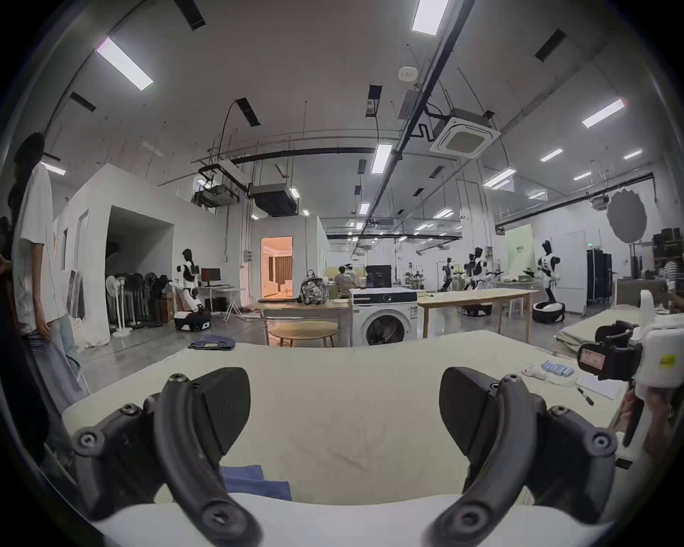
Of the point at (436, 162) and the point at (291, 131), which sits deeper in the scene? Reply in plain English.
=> My answer is the point at (436, 162).
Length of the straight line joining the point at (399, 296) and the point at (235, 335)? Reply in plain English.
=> 2.96 metres or so.
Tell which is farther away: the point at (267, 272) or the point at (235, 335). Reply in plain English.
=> The point at (267, 272) lies farther out.
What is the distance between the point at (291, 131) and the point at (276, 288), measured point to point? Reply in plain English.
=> roughly 5.12 metres
